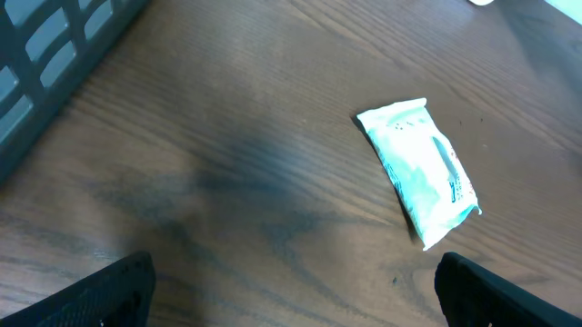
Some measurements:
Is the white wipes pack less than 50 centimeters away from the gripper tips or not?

yes

